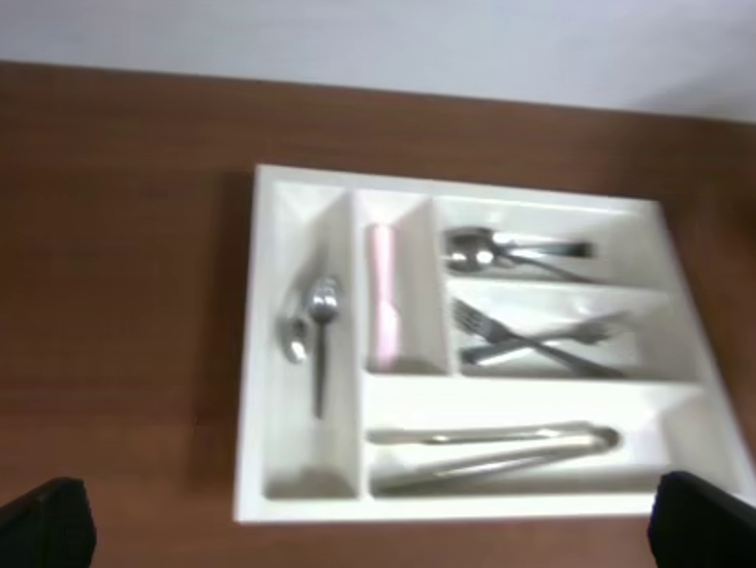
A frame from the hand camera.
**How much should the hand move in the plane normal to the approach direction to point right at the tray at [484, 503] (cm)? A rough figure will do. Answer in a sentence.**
The in-plane displacement from the gripper axis to the tray at [484, 503] amounts to 8 centimeters to the right and 27 centimeters down.

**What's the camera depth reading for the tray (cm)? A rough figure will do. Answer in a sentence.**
The image puts the tray at a depth of 45 centimeters.

